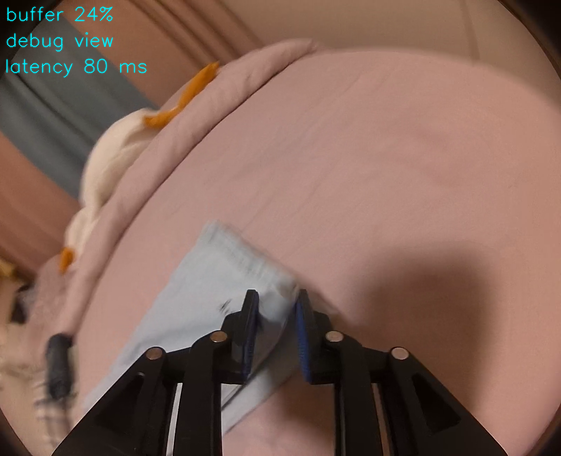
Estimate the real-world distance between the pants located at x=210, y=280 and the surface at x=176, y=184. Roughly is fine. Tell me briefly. Roughly 26 cm in a straight line.
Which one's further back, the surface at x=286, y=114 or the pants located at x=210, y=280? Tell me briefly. The surface at x=286, y=114 is farther.
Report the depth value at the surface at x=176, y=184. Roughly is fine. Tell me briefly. Approximately 35 cm.
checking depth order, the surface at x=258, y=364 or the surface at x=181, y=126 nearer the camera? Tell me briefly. The surface at x=258, y=364.
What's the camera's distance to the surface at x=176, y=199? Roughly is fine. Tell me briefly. About 31 cm.
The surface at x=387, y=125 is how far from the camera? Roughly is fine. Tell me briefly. Estimated at 14 cm.
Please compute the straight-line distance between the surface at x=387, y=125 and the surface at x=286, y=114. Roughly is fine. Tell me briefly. 14 cm or so.
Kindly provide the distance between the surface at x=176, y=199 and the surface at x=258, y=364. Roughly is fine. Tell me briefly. Straight line: 28 cm.
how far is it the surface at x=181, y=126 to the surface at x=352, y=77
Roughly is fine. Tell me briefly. Straight line: 40 cm.
